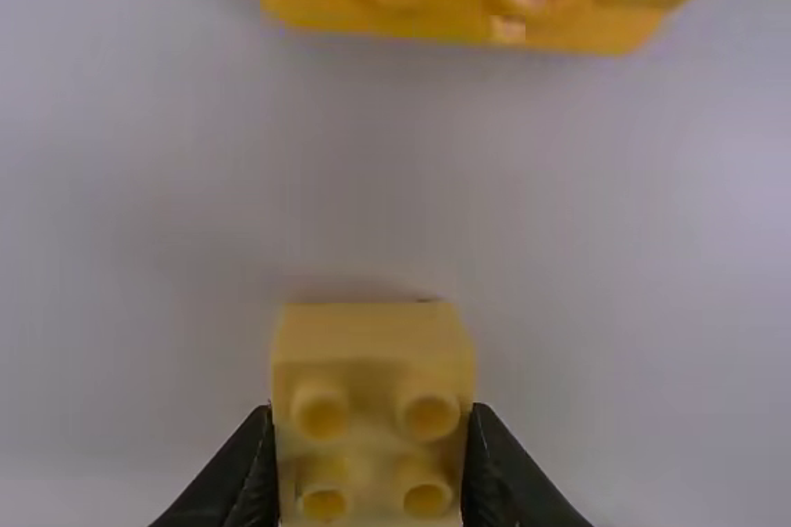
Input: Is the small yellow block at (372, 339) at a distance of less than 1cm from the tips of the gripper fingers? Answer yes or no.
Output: no
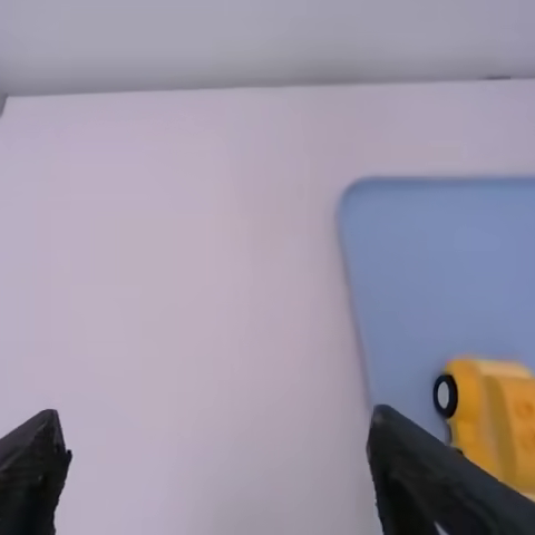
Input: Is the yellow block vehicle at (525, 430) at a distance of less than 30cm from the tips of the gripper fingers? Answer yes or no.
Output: yes
